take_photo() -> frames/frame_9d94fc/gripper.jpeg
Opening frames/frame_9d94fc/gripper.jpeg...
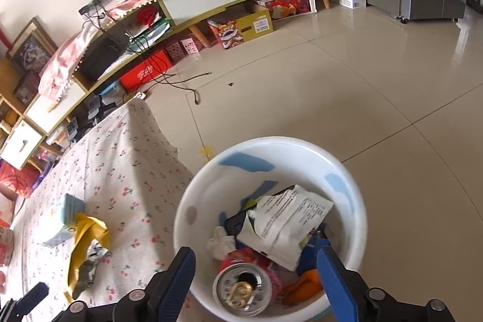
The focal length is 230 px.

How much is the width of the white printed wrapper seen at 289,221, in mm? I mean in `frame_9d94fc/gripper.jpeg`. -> 68mm
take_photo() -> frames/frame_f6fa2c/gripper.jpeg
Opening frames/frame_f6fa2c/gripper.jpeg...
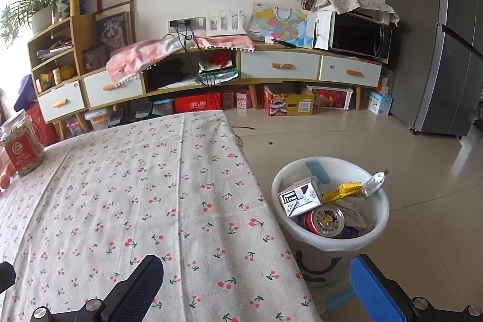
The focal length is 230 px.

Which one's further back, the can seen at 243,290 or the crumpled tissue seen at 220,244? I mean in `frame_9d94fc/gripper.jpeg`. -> The crumpled tissue
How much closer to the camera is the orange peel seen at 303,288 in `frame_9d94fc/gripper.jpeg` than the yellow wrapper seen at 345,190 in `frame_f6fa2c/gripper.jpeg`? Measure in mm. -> 62mm
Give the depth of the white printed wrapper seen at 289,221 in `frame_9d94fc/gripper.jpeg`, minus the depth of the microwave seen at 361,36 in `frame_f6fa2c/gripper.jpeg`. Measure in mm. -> -764mm
